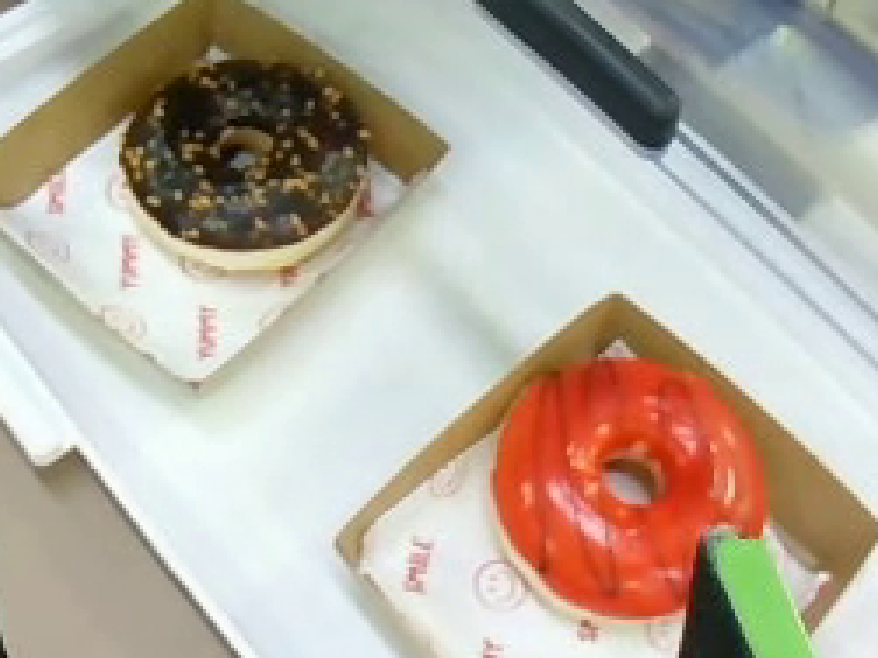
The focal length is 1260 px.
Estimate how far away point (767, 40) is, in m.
0.32
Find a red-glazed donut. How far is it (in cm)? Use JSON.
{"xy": [613, 554], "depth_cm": 38.6}
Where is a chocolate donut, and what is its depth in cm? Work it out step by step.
Pixel: (250, 155)
Edges: (124, 164), (365, 164)
Size in the image = 365 - 124 = 241 px
True size ≈ 9.1 cm
Depth = focal length × true size / size in the image = 1260 × 9.1 / 241 = 47.6 cm
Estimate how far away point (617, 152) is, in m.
0.52
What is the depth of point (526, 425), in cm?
41.3
